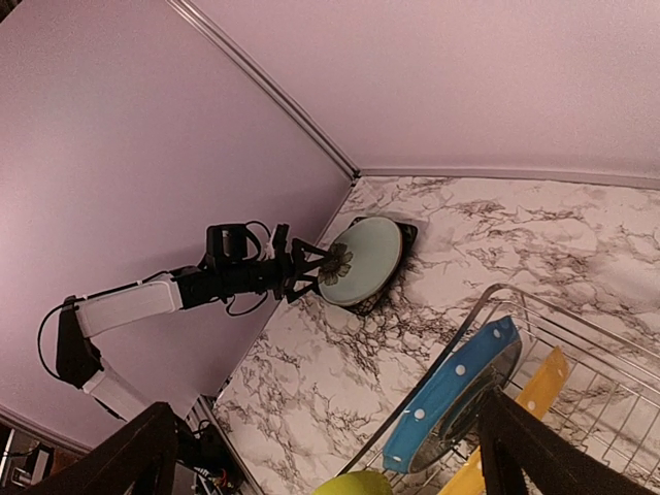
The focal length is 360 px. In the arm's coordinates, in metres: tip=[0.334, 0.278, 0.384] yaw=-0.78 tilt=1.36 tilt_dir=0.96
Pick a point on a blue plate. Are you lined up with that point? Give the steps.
Blue plate: at (440, 415)
Where the gripper would land if lowered straight down: (535, 479)
Error right in the picture ≈ -0.034 m
Error up in the picture ≈ 0.057 m
Picture right, in the arm's axes = (cos(yaw), sin(yaw)) = (cos(-0.78), sin(-0.78)) = (0.711, -0.703)
Picture up, in the arm's axes = (-sin(yaw), cos(yaw)) = (0.703, 0.711)
Move = error right × picture right + error up × picture up = -0.034 × (0.711, -0.703) + 0.057 × (0.703, 0.711) = (0.016, 0.064) m
Target = tip + move = (0.334, 0.278) + (0.016, 0.064) = (0.350, 0.342) m
Length of the move = √(0.016² + 0.064²) = 0.066 m
Lined up (within 0.02 m)? 0.066 ≥ 0.02, so no
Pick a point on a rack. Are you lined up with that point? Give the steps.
Rack: at (605, 409)
Where the gripper would land if lowered straight down: (535, 479)
Error right in the picture ≈ 0.102 m
Error up in the picture ≈ 0.045 m
Picture right, in the arm's axes = (cos(yaw), sin(yaw)) = (cos(-0.78), sin(-0.78)) = (0.711, -0.703)
Picture up, in the arm's axes = (-sin(yaw), cos(yaw)) = (0.703, 0.711)
Move = error right × picture right + error up × picture up = 0.102 × (0.711, -0.703) + 0.045 × (0.703, 0.711) = (0.104, -0.040) m
Target = tip + move = (0.334, 0.278) + (0.104, -0.040) = (0.438, 0.238) m
Length of the move = √(0.104² + (-0.040)²) = 0.111 m
Lined up (within 0.02 m)? 0.111 ≥ 0.02, so no
